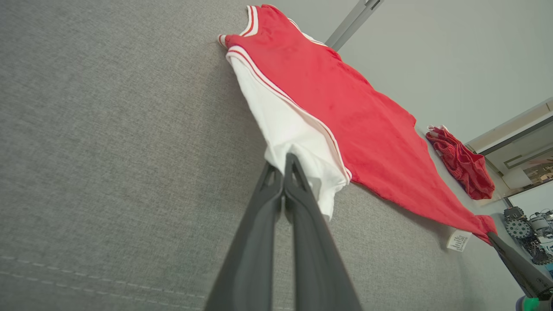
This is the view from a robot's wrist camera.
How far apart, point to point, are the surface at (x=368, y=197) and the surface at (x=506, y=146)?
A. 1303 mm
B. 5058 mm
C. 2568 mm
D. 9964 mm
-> B
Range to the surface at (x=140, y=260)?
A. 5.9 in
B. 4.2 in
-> B
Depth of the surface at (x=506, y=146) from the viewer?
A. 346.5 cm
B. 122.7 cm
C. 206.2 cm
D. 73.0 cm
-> A
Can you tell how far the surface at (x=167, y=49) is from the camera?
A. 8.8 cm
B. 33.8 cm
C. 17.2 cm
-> C
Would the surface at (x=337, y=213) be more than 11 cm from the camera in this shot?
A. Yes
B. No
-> A
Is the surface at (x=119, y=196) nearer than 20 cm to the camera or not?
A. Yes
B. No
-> A
